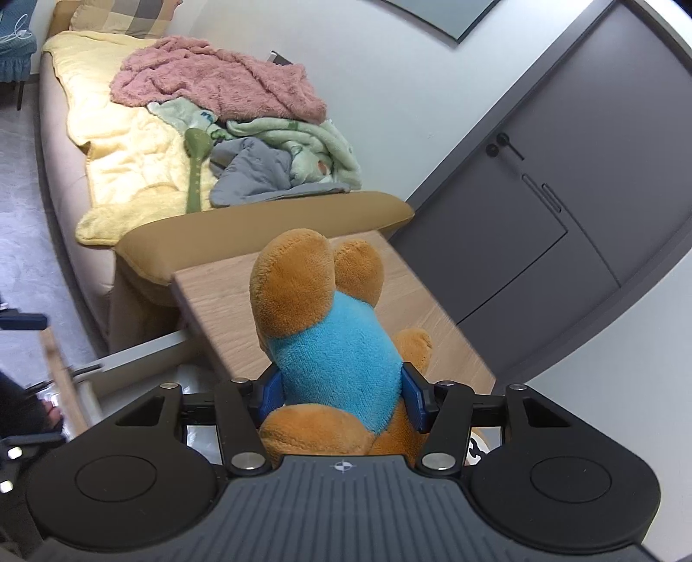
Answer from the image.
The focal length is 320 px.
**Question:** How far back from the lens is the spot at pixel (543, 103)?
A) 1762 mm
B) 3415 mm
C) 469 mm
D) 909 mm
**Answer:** D) 909 mm

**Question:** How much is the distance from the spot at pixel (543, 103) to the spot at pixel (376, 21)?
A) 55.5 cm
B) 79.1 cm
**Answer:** B) 79.1 cm

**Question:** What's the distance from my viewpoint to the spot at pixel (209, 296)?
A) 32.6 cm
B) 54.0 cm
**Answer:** A) 32.6 cm

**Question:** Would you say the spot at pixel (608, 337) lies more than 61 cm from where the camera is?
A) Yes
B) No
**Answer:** A) Yes

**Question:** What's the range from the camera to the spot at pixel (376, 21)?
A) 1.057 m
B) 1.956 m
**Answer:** A) 1.057 m

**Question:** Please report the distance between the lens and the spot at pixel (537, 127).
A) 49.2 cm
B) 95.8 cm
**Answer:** B) 95.8 cm

